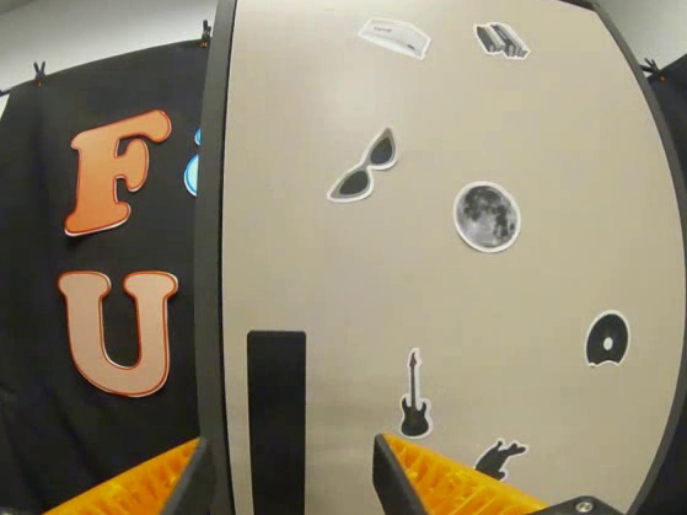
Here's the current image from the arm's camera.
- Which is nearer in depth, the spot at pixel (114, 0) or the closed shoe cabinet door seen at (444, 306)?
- the closed shoe cabinet door seen at (444, 306)
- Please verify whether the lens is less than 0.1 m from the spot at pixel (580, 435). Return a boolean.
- false
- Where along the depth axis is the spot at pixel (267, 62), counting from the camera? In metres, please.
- 0.239 m
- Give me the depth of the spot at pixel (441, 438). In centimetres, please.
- 21.1 cm
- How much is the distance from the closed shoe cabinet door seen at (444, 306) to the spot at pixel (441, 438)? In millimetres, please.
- 90 mm
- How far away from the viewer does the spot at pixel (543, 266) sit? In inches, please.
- 9.0 in
